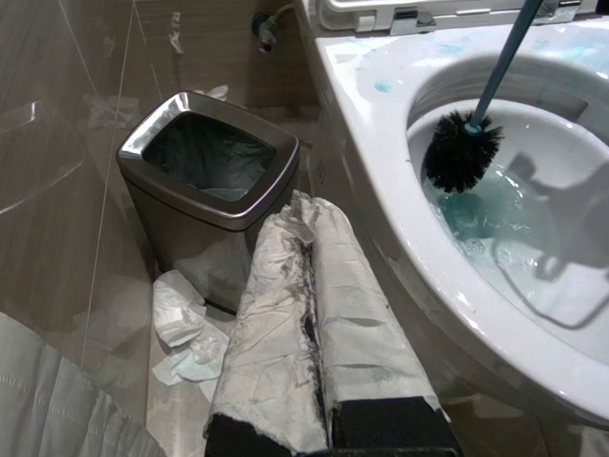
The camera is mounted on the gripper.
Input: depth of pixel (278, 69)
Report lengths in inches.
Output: It's roughly 42.6 in from the lens.
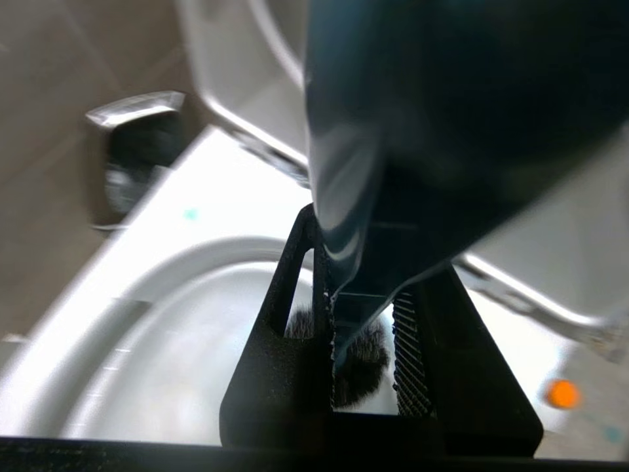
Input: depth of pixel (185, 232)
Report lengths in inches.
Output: It's roughly 16.4 in from the lens.
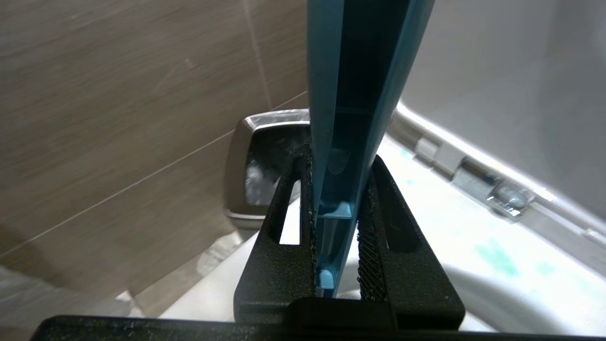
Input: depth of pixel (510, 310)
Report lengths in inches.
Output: It's roughly 8.5 in from the lens.
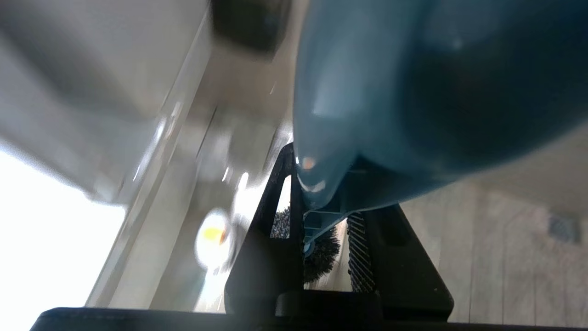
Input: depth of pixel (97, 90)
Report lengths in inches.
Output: It's roughly 6.8 in from the lens.
